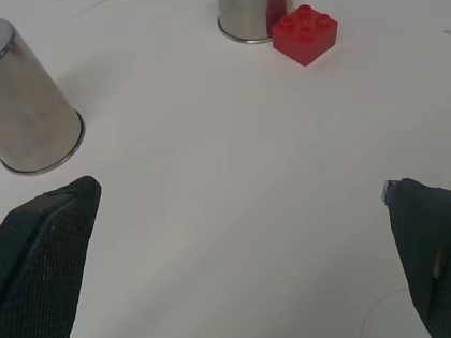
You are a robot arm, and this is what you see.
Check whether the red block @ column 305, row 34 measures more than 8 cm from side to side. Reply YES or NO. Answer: NO
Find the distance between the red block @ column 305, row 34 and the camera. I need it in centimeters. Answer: It's about 27.6 cm away.
